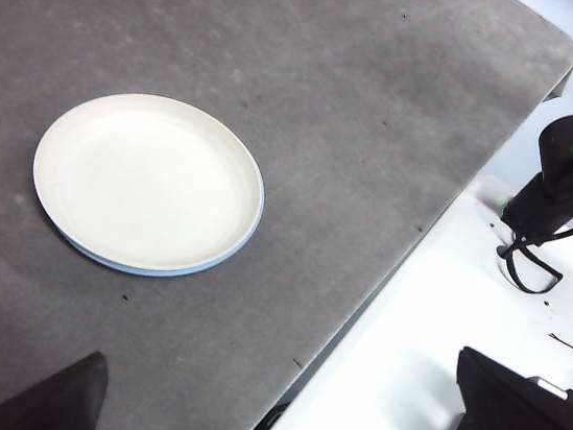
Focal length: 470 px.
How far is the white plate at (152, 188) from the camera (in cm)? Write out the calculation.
Actual size ~ 20.7 cm
Edges: (34, 184), (262, 184)
Size in pixels = 262 - 34 = 228 px
Distance = focal length * actual size / size in pixels = 470 * 20.7 / 228 = 42.7 cm
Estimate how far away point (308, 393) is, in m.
0.400
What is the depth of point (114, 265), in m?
0.403
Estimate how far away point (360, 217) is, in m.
0.515
